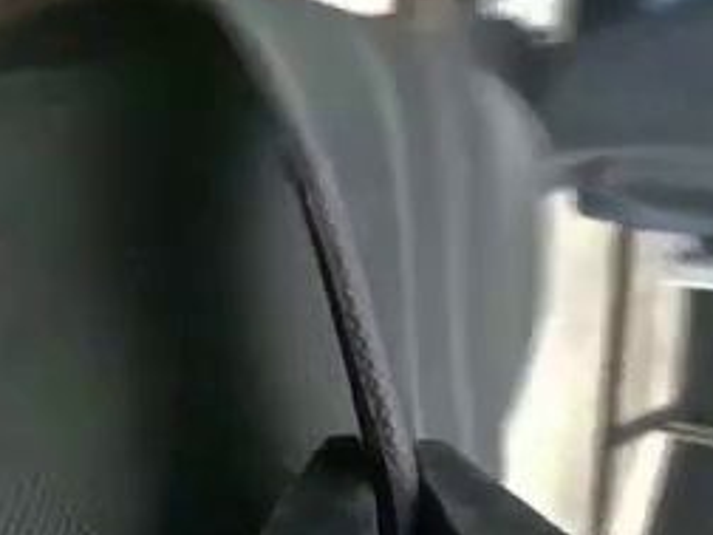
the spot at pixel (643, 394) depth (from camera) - 1.94 m
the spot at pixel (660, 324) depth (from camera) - 1.99 m
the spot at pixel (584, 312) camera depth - 1.76 m
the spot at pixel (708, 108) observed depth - 0.69 m
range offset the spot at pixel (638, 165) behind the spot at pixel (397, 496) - 0.65 m
